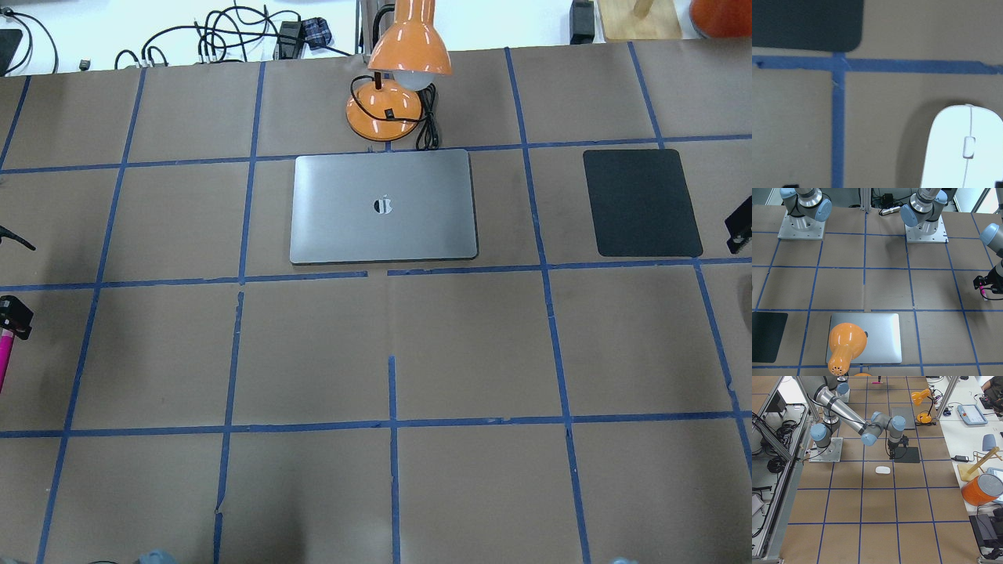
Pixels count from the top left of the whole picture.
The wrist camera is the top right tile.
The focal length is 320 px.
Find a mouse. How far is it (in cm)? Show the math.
Position in the image: (962, 171)
Opposite edges: (923, 166), (1001, 180)
Span in the image = √((1001 - 923)² + (180 - 166)²) = 79 px
Actual span ≈ 5.7 cm
Depth = focal length × actual span / span in the image = 320 × 5.7 / 79 = 23.1 cm
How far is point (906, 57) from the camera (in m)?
0.231
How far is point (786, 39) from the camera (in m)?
0.227
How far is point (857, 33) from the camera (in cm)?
22.6
